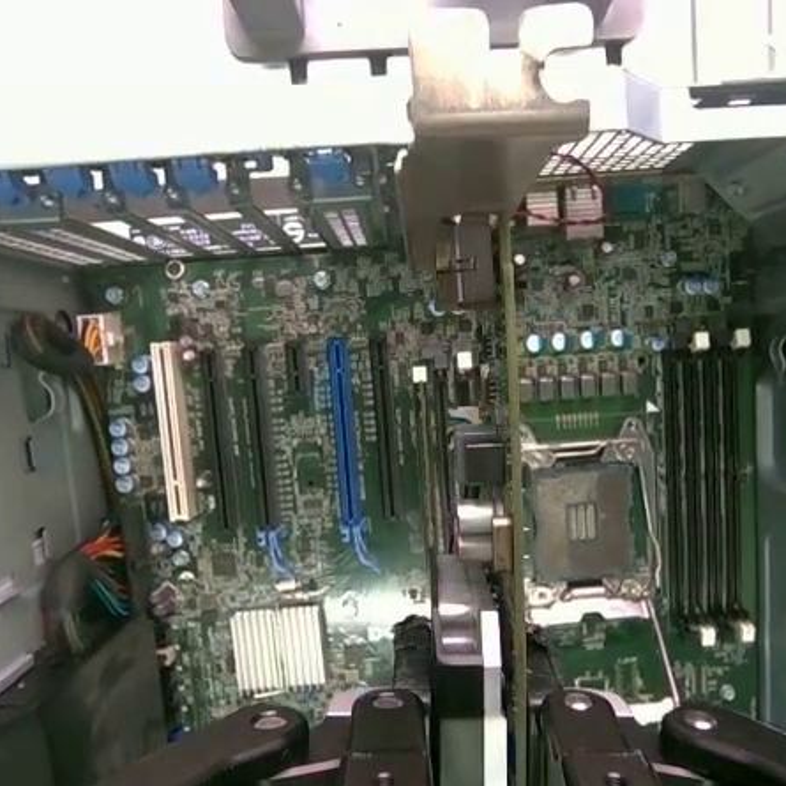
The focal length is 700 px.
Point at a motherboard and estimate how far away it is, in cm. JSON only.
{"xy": [269, 405], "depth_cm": 34.2}
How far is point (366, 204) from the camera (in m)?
0.24
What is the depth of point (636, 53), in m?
0.35
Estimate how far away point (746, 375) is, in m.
0.35
